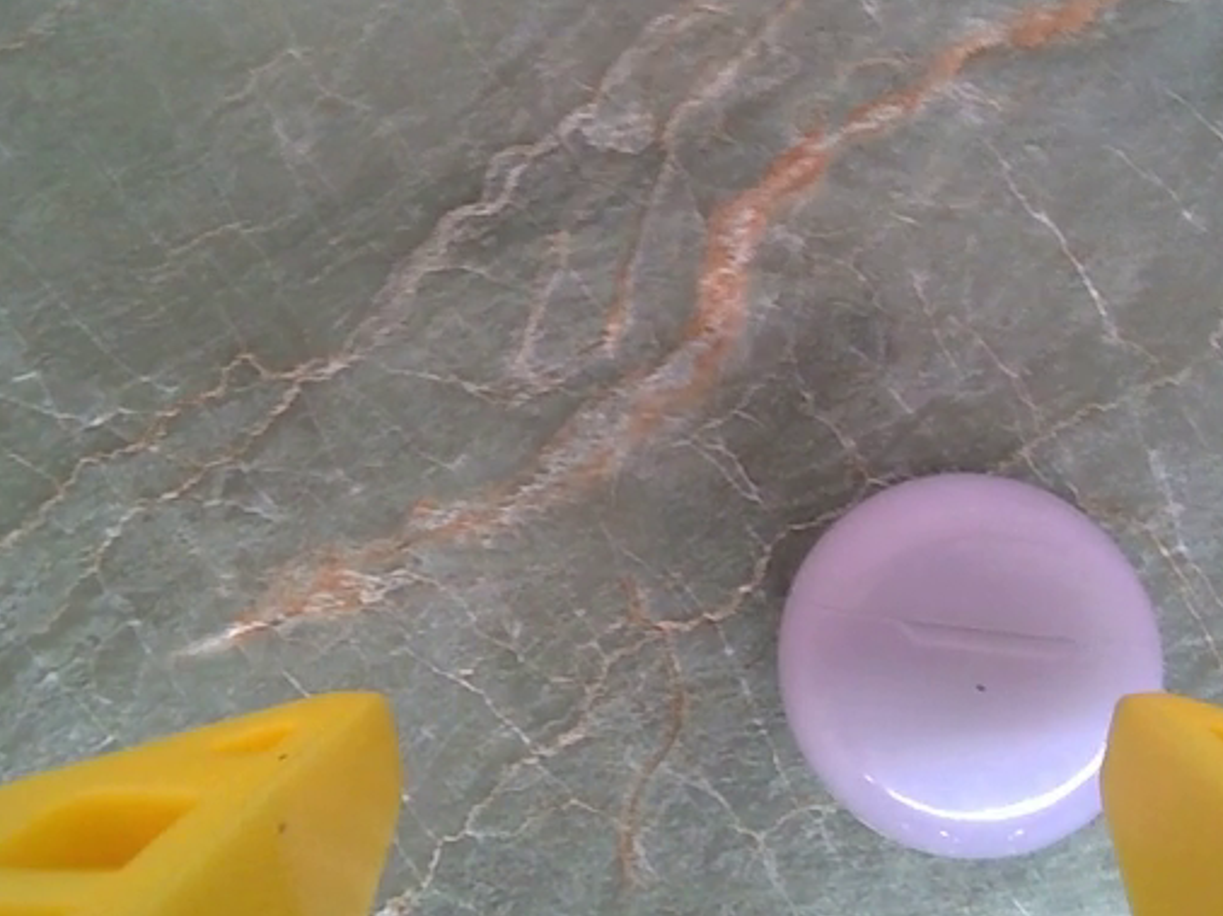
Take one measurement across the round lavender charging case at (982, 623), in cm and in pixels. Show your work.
True span ~ 4.8 cm
Endpoints: (879, 830), (1048, 493)
Span in the image = sqrt((1048 - 879)**2 + (830 - 493)**2) = 377 px
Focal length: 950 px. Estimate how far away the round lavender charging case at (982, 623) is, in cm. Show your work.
Distance from the camera = focal length * true span / span in the image = 950 * 4.8 / 377 = 12.1 cm
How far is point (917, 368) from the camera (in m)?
0.14
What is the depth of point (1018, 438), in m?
0.14
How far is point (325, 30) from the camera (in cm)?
14.2
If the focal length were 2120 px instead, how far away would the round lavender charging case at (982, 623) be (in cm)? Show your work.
Distance from the camera = focal length * true span / span in the image = 2120 * 4.8 / 377 = 27.0 cm
